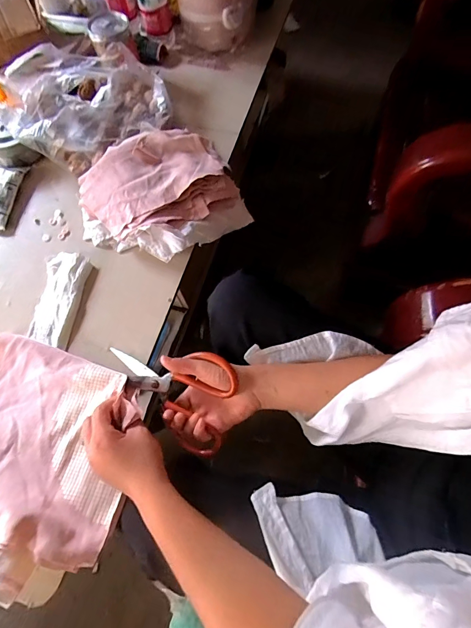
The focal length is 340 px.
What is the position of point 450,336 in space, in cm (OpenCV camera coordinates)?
(18.6, 1.8, 28.8)

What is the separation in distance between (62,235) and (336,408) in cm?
53.1

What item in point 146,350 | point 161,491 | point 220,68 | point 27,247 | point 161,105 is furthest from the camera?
point 220,68

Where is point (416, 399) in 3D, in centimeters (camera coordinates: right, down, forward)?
(19.2, 8.9, 35.9)

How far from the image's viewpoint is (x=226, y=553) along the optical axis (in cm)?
35.7

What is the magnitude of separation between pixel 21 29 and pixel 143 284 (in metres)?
0.611

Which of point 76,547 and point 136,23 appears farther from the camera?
point 136,23

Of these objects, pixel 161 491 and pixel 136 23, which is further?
pixel 136 23

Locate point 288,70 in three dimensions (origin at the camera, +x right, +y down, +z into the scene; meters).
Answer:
(0.204, -0.923, 1.240)

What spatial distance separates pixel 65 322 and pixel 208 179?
1.083ft

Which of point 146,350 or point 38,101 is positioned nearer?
point 146,350

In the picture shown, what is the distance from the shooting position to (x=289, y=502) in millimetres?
456

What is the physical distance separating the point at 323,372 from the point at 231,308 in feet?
0.500

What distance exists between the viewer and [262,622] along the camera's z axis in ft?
1.028

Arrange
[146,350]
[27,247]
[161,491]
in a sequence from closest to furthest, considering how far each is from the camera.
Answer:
1. [161,491]
2. [146,350]
3. [27,247]

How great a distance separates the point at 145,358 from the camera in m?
0.539

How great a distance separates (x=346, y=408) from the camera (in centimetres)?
40.0

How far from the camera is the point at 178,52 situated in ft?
2.490

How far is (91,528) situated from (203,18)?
0.920 meters

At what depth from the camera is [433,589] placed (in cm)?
26.7

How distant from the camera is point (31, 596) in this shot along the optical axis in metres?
0.440

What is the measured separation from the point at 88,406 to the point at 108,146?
458 millimetres

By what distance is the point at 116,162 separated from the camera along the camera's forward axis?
1.925ft
